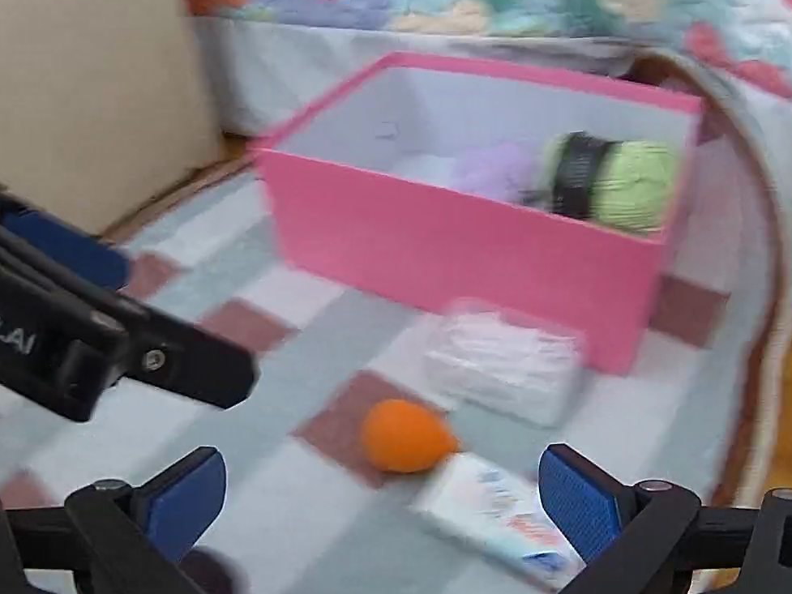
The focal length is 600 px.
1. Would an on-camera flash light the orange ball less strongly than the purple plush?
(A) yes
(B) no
B
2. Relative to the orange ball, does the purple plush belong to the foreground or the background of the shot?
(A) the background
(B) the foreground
A
